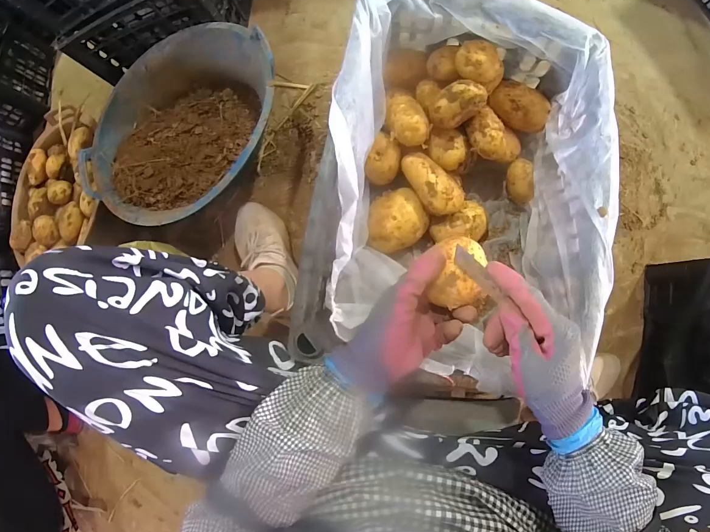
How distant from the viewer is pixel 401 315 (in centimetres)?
31.5

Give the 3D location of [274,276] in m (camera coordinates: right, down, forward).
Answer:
(-0.123, 0.014, 0.565)

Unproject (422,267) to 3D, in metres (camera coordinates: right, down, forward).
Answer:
(0.055, 0.001, 0.306)

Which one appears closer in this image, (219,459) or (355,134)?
(219,459)

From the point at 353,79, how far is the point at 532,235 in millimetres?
350

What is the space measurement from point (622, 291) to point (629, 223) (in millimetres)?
145

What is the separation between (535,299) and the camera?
0.276 metres

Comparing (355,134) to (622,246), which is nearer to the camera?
(355,134)

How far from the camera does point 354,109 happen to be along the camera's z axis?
0.406m

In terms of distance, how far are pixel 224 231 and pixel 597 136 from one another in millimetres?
653

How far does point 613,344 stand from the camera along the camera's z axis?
61.0cm

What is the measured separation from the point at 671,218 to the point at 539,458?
0.676 m

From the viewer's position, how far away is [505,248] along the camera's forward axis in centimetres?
62.6

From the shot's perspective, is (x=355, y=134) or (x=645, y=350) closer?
(x=355, y=134)

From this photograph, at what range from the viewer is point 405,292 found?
1.014ft

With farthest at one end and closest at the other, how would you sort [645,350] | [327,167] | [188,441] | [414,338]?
[645,350], [327,167], [414,338], [188,441]

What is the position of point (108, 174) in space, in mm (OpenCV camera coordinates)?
(-489, -191, 612)

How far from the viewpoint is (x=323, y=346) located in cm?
39.4

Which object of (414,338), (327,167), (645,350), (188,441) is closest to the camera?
(188,441)

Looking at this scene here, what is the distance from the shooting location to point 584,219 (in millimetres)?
387

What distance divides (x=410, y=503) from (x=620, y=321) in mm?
595

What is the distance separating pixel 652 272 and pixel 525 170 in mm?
363

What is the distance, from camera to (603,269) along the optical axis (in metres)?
0.358
